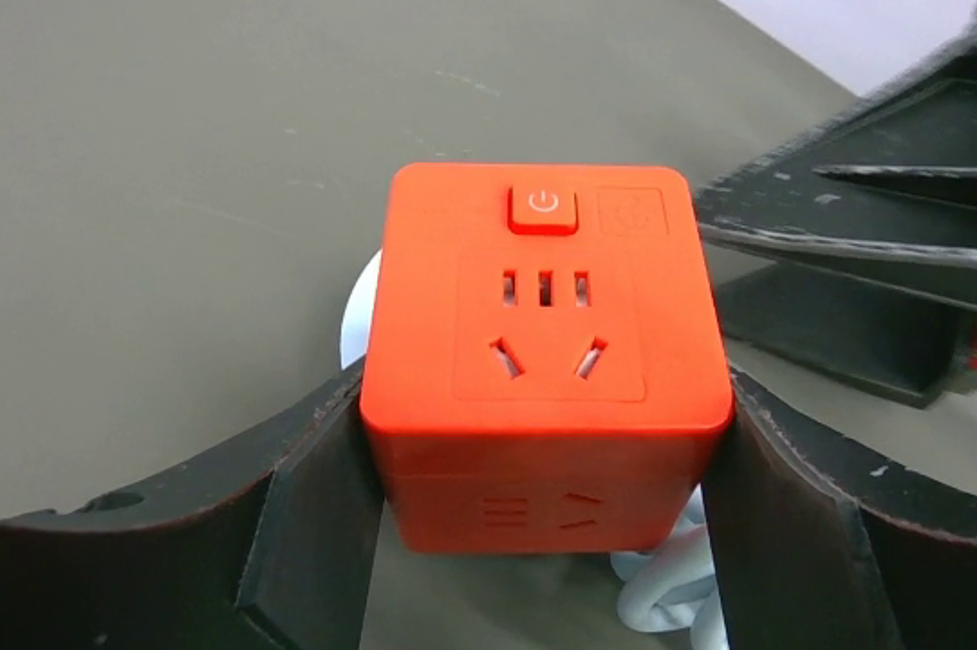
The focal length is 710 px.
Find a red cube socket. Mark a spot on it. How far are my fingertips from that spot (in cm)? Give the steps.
Where the fingertips would meet: at (542, 370), depth ≈ 14.9 cm
Red cube socket: at (548, 399), depth ≈ 10.7 cm
Ahead = object depth - fingertip depth = 10.7 - 14.9 = -4.2 cm
Right of the fingertips ≈ 0.1 cm
Down from the fingertips ≈ -0.1 cm
Straight-line distance = √(ahead² + right² + down²) = √((-4.2)² + 0.1² + (-0.1)²) = 4.2 cm
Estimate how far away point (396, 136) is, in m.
0.27
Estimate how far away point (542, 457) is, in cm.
11.2
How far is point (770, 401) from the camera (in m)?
0.11
